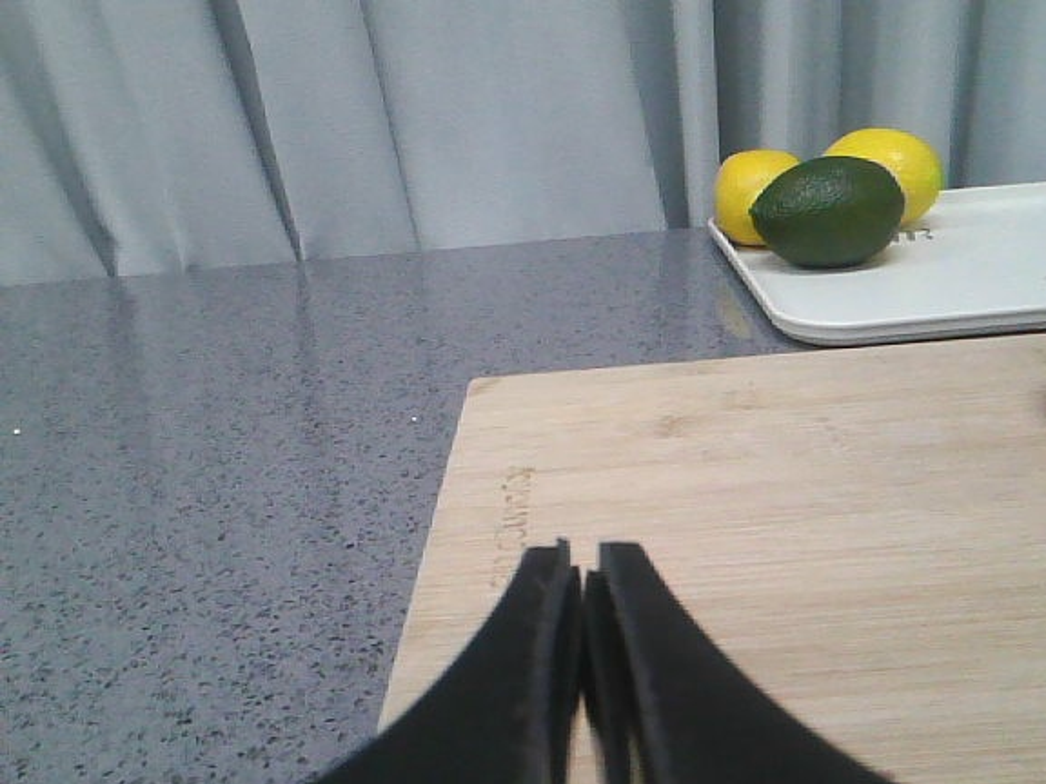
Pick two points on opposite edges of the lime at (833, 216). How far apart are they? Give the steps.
Actual size ≈ 6.7 cm
Edges: (799, 165), (862, 260)
Apparent size = √((862 − 799)² + (260 − 165)²) = 114 px
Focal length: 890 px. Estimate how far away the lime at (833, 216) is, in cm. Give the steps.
Depth = focal length × actual size / apparent size = 890 × 6.7 / 114 = 52.3 cm
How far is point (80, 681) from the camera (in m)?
0.247
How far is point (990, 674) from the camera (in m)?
0.204
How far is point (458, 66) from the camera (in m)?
0.632
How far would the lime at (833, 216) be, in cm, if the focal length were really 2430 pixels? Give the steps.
Depth = focal length × actual size / apparent size = 2430 × 6.7 / 114 = 142.8 cm
